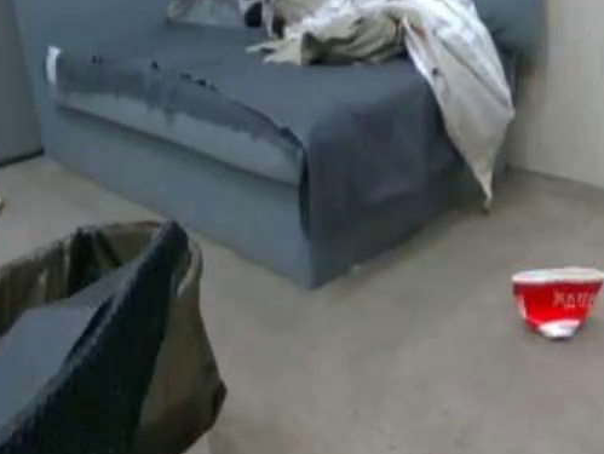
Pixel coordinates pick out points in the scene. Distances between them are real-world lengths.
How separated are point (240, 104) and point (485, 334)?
0.58m

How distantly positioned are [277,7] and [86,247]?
1017 mm

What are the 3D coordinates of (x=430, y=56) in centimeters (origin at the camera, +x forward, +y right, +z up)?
(127.7, 28.1, 27.9)

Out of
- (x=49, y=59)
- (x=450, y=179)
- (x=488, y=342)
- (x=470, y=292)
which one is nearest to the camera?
(x=488, y=342)

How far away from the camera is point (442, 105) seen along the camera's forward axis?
1.26 m

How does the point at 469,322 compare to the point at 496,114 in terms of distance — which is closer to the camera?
the point at 469,322

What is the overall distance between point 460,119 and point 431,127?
0.239ft

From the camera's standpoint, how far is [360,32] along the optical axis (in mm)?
1362

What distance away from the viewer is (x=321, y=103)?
3.735 feet

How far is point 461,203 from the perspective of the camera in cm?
146.3

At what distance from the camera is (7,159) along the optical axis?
2.16 meters

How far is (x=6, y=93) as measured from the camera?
2.12 meters

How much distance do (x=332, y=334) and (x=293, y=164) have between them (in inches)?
9.57

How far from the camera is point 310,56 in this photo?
140.1 cm

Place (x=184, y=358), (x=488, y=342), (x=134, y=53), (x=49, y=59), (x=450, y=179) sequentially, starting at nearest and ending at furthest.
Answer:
1. (x=184, y=358)
2. (x=488, y=342)
3. (x=450, y=179)
4. (x=134, y=53)
5. (x=49, y=59)

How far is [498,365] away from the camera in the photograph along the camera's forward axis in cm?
91.6

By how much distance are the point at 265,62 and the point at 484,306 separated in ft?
2.29

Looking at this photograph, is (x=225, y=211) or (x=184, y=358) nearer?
(x=184, y=358)

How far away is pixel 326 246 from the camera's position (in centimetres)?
117.5

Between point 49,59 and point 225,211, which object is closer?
point 225,211

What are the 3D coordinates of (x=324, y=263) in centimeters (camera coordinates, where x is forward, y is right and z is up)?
(118.7, 4.9, -5.5)

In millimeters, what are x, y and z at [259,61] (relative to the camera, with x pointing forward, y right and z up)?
(1482, -96, 300)

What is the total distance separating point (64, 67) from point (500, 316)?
53.09 inches
